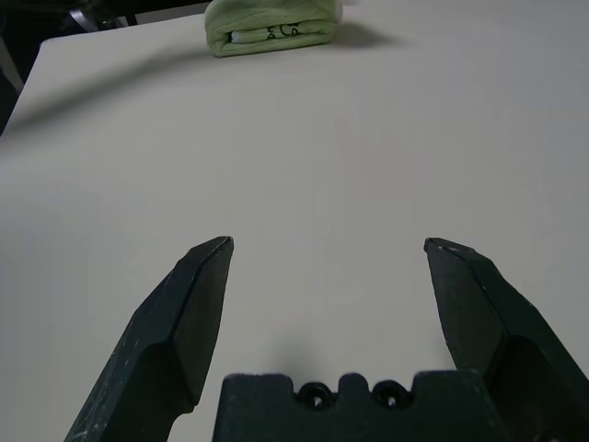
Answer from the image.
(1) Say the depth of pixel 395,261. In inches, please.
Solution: 7.6 inches.
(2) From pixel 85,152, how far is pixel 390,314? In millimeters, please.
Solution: 273 millimeters.
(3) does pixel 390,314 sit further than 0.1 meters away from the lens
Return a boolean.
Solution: True
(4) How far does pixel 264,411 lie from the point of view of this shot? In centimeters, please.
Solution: 5.7 centimeters.
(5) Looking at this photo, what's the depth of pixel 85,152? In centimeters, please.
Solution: 29.9 centimeters.
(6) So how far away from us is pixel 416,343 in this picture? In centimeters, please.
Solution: 16.0 centimeters.
